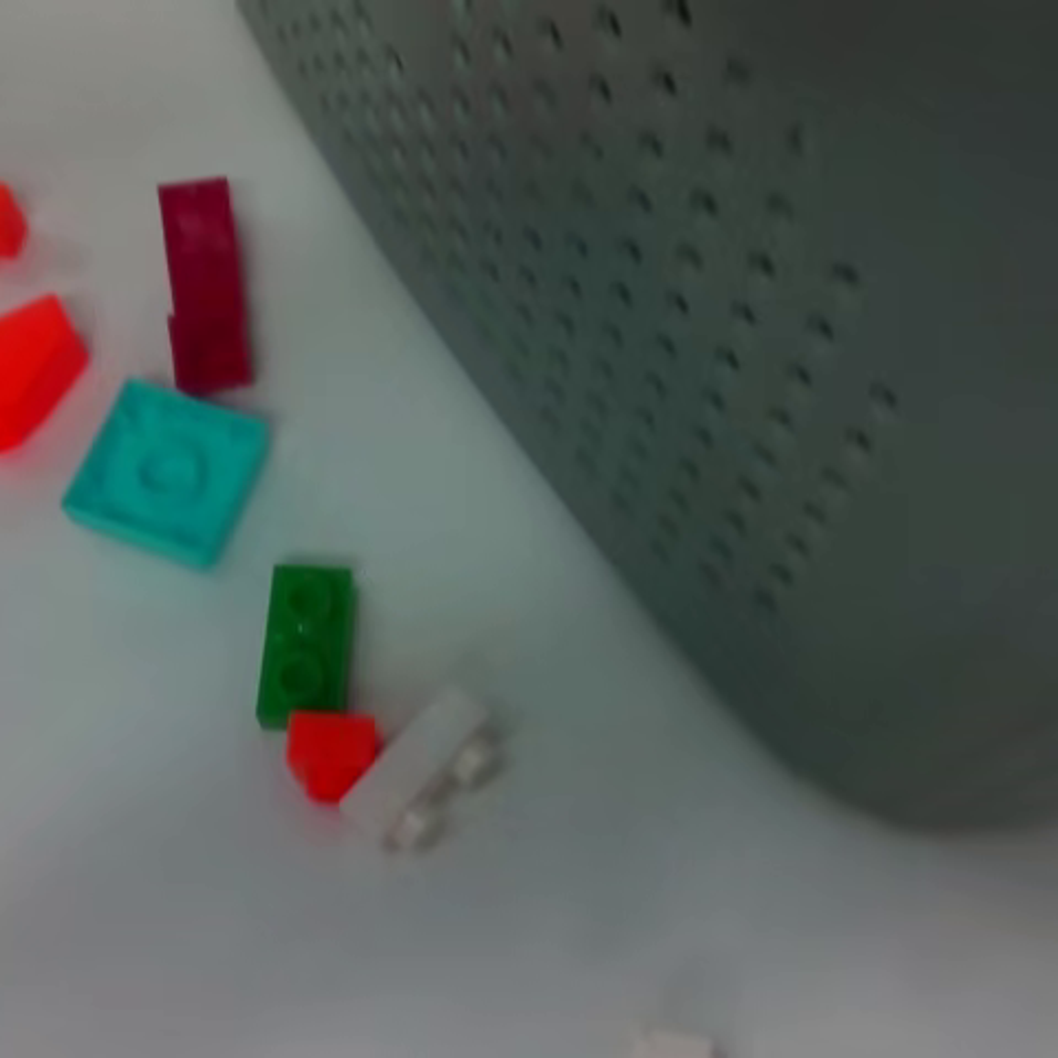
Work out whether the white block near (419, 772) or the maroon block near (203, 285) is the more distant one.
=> The more distant is the maroon block.
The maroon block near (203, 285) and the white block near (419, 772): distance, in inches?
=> Roughly 5 inches in a straight line.
